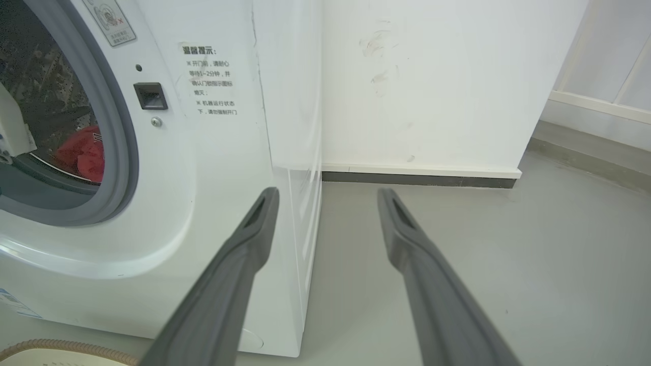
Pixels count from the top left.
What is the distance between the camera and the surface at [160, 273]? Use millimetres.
about 316 millimeters

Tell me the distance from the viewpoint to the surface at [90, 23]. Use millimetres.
about 176 millimeters

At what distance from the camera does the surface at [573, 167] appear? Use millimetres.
about 1014 millimeters

